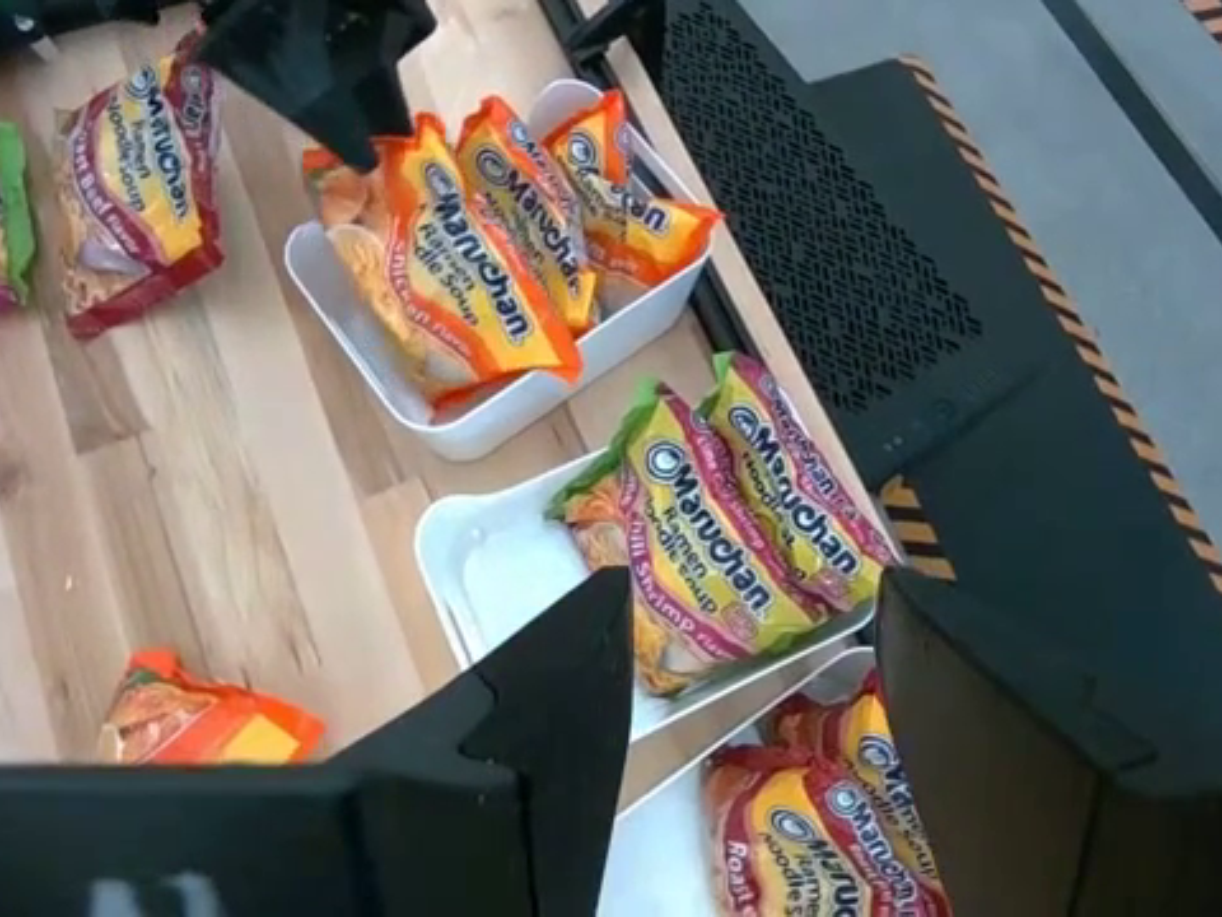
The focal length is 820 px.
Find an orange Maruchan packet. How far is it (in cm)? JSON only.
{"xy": [187, 722], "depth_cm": 38.5}
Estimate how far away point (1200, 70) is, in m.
1.703
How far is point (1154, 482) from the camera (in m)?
1.387
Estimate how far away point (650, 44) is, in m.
0.576
